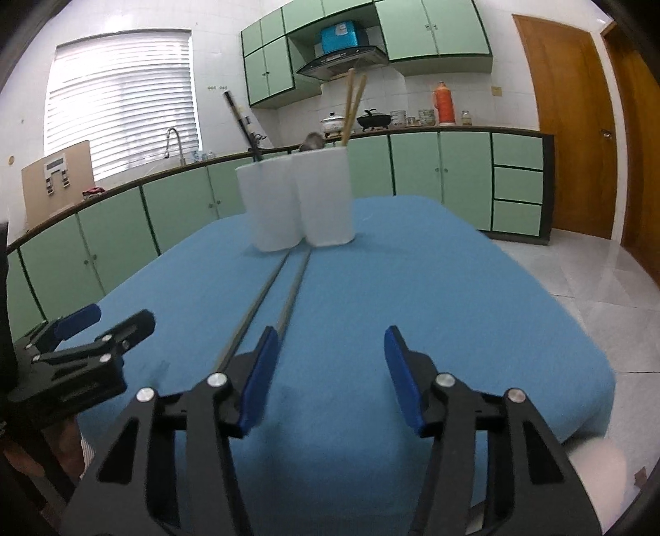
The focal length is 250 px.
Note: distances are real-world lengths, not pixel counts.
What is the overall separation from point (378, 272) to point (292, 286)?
84 mm

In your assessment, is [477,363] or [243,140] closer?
[477,363]

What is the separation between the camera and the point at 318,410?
11.8 centimetres

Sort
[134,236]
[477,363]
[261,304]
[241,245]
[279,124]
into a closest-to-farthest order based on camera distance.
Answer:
1. [477,363]
2. [261,304]
3. [241,245]
4. [134,236]
5. [279,124]

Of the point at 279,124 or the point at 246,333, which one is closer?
the point at 246,333

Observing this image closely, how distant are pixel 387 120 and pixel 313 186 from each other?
1.94m

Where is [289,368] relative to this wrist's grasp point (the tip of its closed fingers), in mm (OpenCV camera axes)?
(-28, 25, 19)

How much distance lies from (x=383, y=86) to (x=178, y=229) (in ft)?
6.95

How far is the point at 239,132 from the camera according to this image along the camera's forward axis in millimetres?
2196

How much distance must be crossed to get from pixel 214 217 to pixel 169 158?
29.98 inches

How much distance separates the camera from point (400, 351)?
9.5 cm

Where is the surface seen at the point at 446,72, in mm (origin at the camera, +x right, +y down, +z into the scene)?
(980, -1703, 1504)

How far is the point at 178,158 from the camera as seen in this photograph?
167.8 cm

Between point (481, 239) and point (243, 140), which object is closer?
point (481, 239)

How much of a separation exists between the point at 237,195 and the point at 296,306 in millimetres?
1750

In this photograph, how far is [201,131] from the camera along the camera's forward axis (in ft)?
6.03

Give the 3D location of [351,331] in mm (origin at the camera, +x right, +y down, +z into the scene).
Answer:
(14, 43, 173)

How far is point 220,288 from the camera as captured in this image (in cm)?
26.1

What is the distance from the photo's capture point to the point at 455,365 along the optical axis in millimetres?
129

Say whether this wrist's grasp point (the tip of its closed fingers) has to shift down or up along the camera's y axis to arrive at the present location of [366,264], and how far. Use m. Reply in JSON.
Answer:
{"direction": "up", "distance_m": 0.043}

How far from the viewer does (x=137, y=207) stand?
1.11 meters

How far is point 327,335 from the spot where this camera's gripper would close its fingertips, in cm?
4.5

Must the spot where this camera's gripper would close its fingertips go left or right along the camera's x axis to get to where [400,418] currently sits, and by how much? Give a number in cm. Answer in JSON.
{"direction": "right", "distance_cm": 3.3}

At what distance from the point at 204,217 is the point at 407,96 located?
1.99 meters

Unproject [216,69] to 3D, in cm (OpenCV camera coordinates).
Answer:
(-116.3, -202.5, 174.4)

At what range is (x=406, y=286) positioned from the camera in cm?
21.5

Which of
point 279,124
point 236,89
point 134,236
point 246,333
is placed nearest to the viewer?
point 246,333
